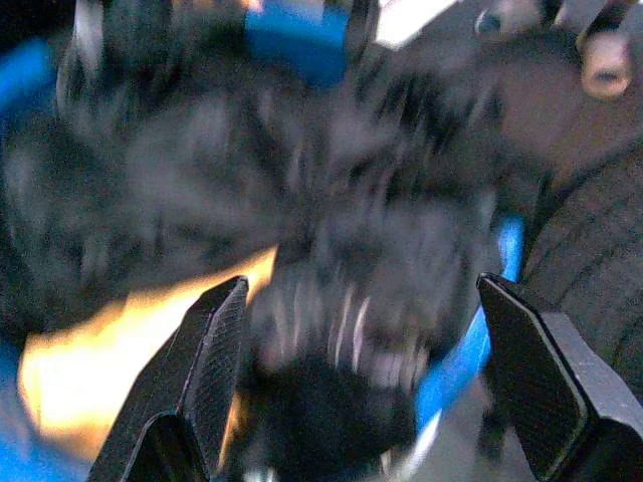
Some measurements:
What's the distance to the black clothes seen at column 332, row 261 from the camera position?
About 8.3 in from the camera.

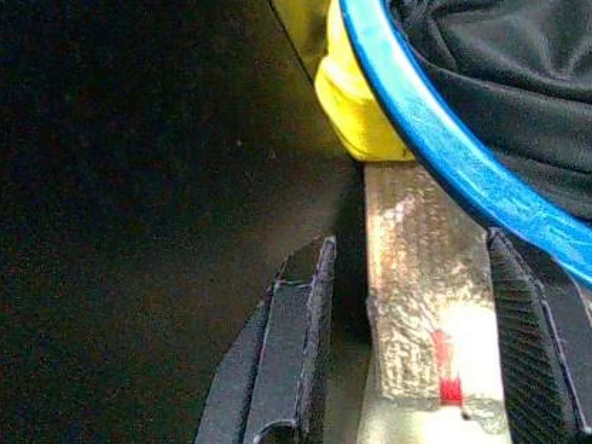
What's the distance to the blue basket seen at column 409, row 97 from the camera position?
About 6.5 in from the camera.

